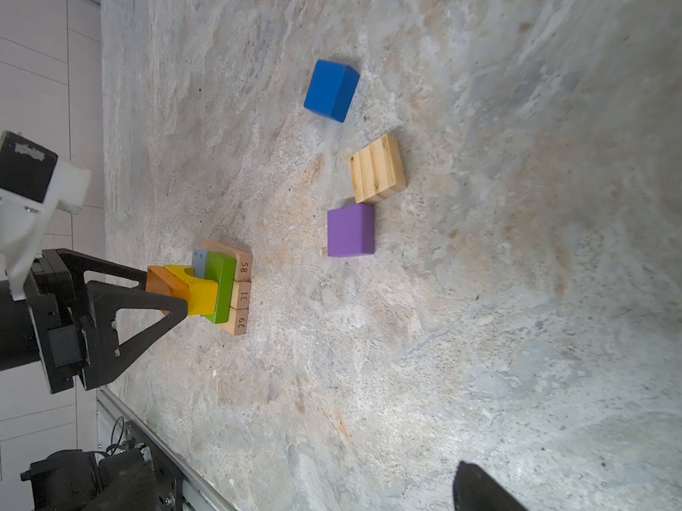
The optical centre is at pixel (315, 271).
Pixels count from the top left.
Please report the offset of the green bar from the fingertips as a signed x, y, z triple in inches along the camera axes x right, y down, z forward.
[-2.9, -3.2, 8.0]
